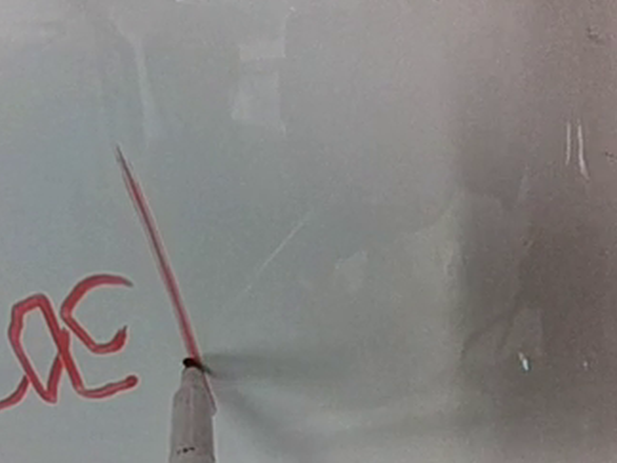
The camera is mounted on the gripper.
depth of pixel column 576, row 140 ... 11 centimetres
lens-to-pixel column 536, row 340 distance ... 13 centimetres
real distance pixel column 513, row 383 to pixel column 576, row 140 ... 5 centimetres
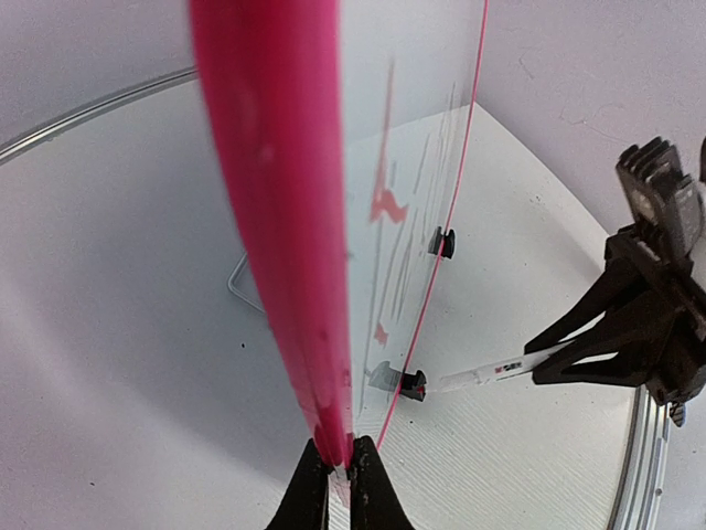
depth of pixel column 18, row 266 ... 21 centimetres
lens-to-pixel column 441, row 474 distance ... 26 centimetres
real distance pixel column 558, row 200 to pixel column 18, row 266 ... 73 centimetres
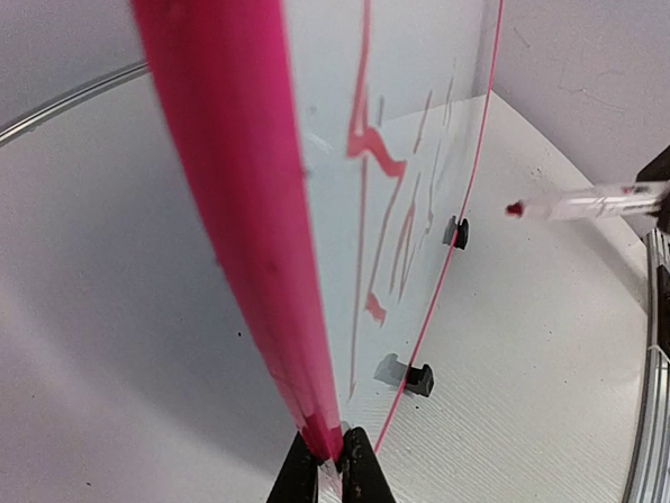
depth of pixel column 440, row 479 ... 24 centimetres
lens-to-pixel column 540, row 231 distance ... 44 centimetres
real distance pixel column 540, row 231 to pixel column 568, row 34 ... 37 centimetres
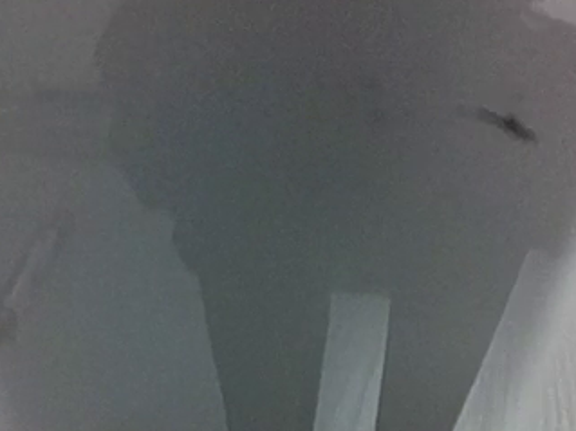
depth of pixel column 250, row 55 ... 8 centimetres
lens-to-pixel column 244, row 22 distance ... 8 centimetres
real distance pixel column 329, row 242 to pixel column 293, row 27 ... 3 centimetres
